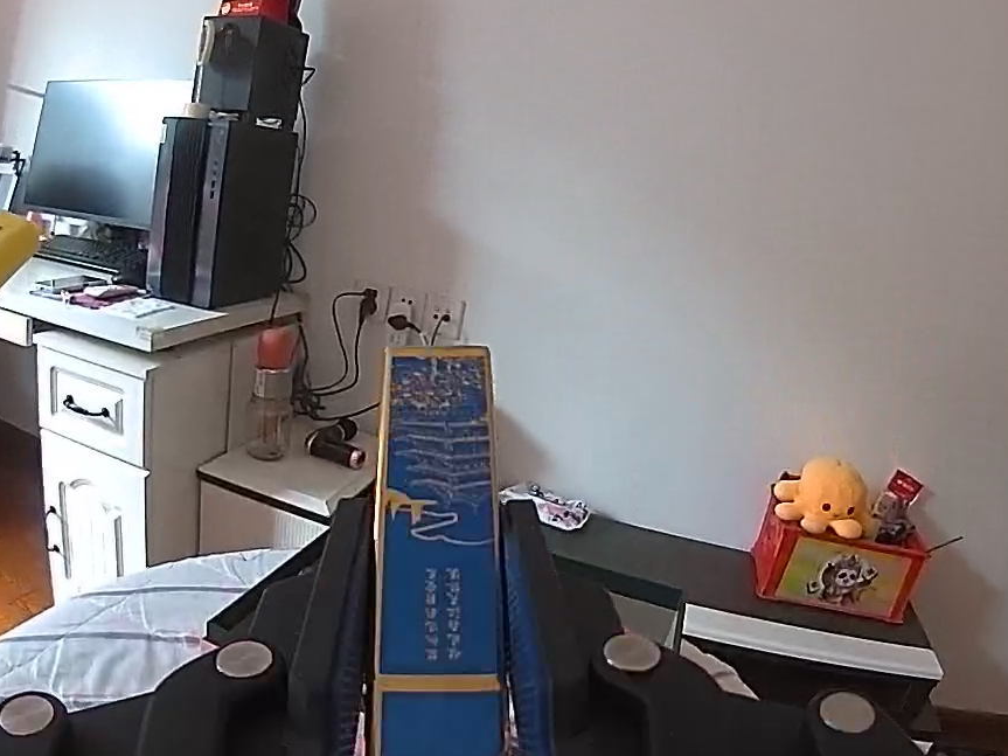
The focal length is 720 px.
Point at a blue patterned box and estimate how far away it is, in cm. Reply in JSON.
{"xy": [433, 709], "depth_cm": 8.1}
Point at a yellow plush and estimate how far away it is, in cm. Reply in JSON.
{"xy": [829, 493], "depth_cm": 115.7}
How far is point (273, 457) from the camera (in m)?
1.44
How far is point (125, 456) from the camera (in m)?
1.21
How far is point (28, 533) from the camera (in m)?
1.67
